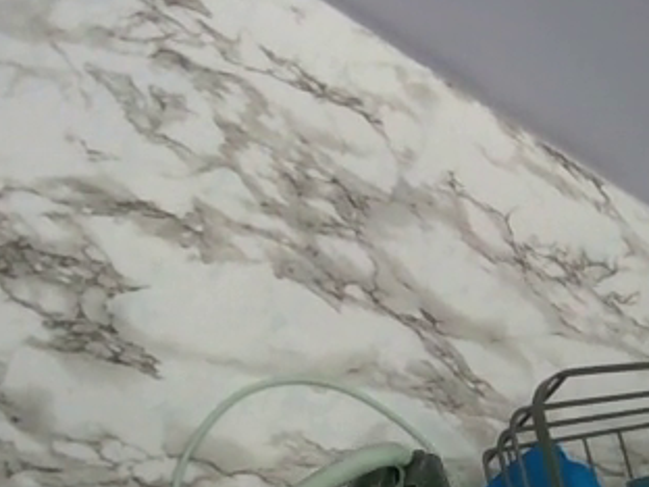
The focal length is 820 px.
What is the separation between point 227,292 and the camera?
1.698 feet

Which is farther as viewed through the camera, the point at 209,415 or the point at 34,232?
the point at 34,232

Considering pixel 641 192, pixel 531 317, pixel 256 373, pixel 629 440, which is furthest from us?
pixel 641 192

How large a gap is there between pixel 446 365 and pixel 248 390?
0.433 feet

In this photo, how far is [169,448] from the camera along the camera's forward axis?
1.512ft

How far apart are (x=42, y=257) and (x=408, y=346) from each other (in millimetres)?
227

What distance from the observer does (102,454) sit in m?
0.451

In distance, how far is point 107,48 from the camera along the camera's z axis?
58.5 centimetres

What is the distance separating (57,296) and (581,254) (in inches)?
14.44

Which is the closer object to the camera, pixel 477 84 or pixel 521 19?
pixel 521 19

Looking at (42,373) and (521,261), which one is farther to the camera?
(521,261)

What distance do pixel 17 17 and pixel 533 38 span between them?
0.351 m

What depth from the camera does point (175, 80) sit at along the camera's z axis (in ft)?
1.926

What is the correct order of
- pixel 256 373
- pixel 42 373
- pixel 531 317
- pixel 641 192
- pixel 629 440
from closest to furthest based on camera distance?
1. pixel 42 373
2. pixel 256 373
3. pixel 629 440
4. pixel 531 317
5. pixel 641 192

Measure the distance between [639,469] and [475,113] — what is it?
0.299 m

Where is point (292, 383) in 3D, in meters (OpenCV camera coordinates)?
(-0.019, 0.086, 0.498)

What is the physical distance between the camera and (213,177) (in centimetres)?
55.6

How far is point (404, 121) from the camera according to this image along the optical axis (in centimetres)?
62.4

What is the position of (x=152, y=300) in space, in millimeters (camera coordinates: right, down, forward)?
(-101, 35, 502)

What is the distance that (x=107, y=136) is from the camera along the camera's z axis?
551mm

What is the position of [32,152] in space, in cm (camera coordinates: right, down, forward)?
(-17.5, -5.3, 53.2)

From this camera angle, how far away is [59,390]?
46.3 centimetres

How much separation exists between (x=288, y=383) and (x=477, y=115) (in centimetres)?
27.8
